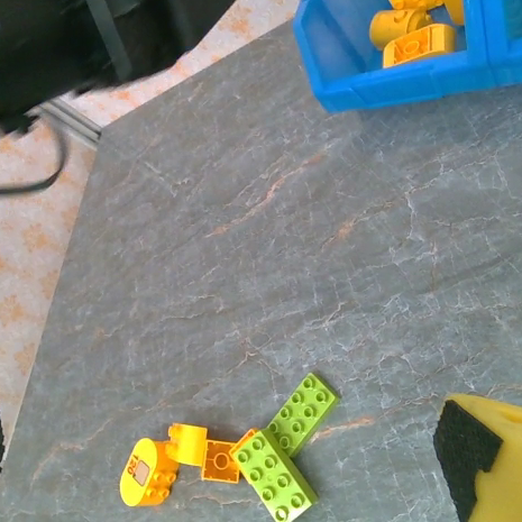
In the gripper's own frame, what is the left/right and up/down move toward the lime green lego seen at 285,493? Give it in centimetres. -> Right: 5.1 cm / down: 23.6 cm.
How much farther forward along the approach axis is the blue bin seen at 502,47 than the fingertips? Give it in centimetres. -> 27.0 cm.
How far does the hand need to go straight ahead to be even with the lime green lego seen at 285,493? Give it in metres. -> 0.146 m.
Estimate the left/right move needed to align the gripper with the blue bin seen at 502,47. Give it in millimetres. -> Right: 201 mm.
